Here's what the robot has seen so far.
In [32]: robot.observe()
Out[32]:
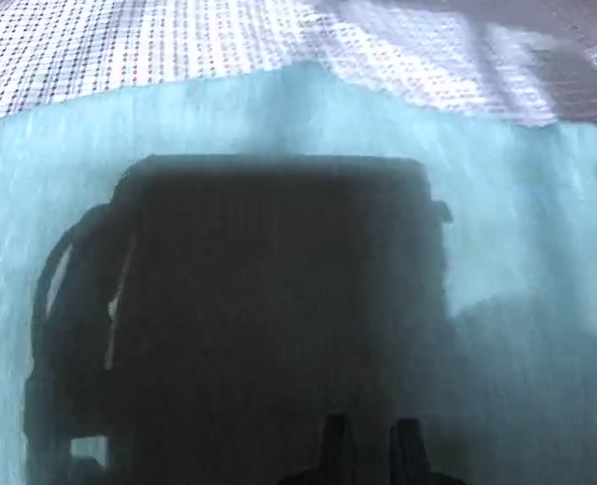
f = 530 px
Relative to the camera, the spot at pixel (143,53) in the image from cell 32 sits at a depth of 0.268 m.
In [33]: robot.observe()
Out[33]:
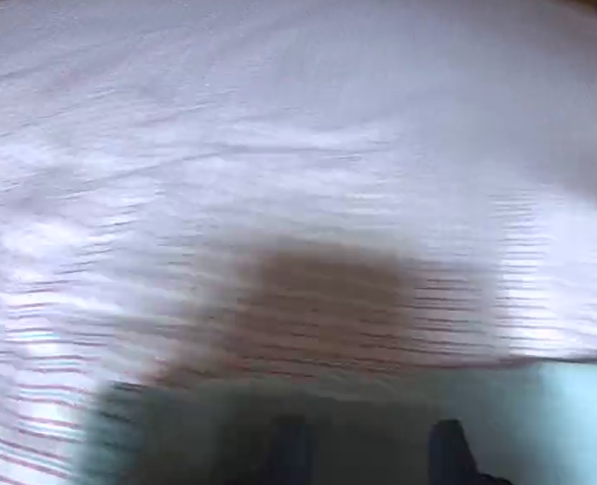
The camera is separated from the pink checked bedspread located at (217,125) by 0.335 m.
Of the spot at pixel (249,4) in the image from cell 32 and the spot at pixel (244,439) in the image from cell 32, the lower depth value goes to the spot at pixel (244,439) in the image from cell 32.
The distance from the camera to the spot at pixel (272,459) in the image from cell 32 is 0.132 m.
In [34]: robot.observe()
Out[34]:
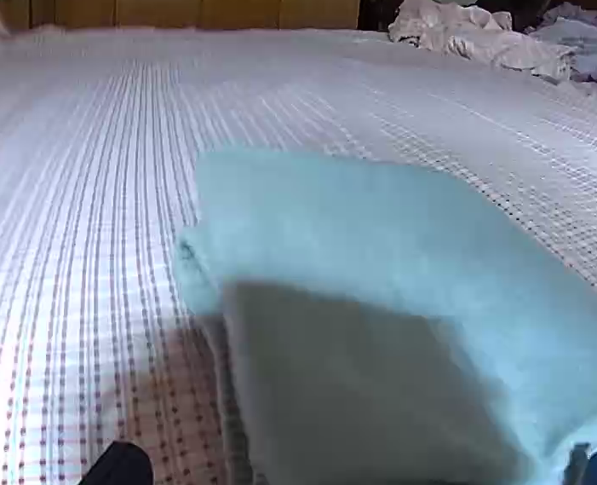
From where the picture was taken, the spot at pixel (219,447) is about 0.136 m away.
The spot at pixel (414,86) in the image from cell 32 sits 0.295 m from the camera.
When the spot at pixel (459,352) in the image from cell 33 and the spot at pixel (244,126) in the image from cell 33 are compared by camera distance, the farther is the spot at pixel (244,126) in the image from cell 33.
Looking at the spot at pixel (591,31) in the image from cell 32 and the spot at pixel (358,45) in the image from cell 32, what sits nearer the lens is the spot at pixel (358,45) in the image from cell 32.
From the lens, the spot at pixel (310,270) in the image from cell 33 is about 0.250 m away.
